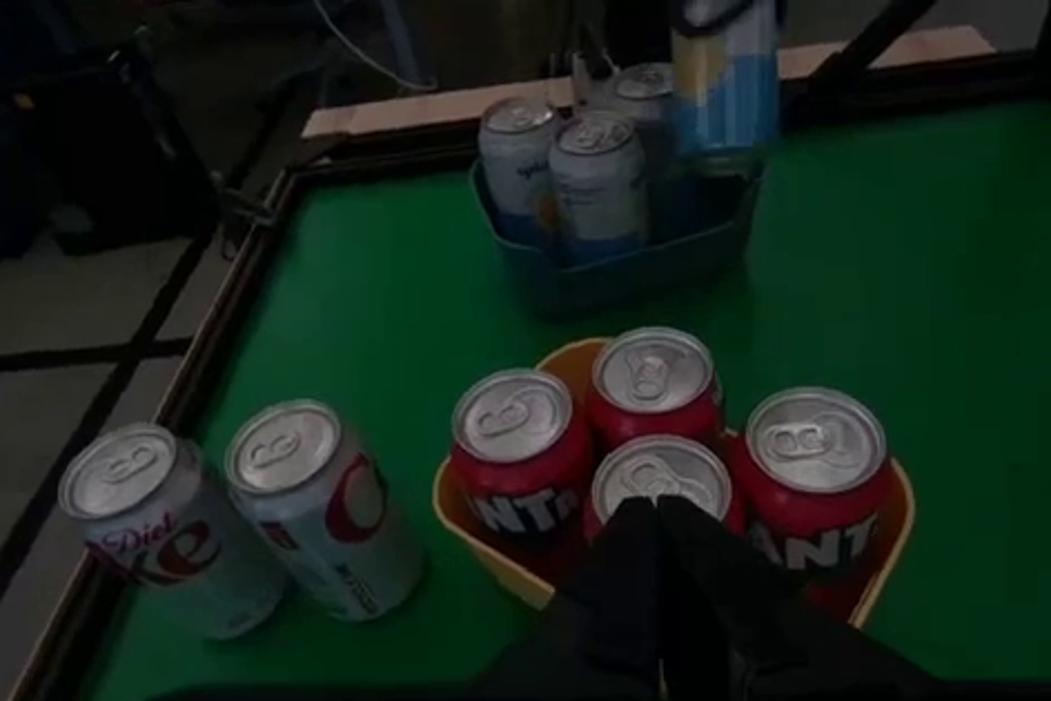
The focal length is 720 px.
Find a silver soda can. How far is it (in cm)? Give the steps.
Location: (597, 156)
Edges: (589, 111), (612, 257)
Size in the image = √((612 - 589)² + (257 - 111)²) = 148 px
True size ≈ 9.9 cm
Distance from the camera = focal length · true size / size in the image = 720 · 9.9 / 148 = 48.2 cm
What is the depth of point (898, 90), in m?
0.69
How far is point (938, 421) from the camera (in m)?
0.44
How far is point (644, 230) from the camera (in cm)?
52.6
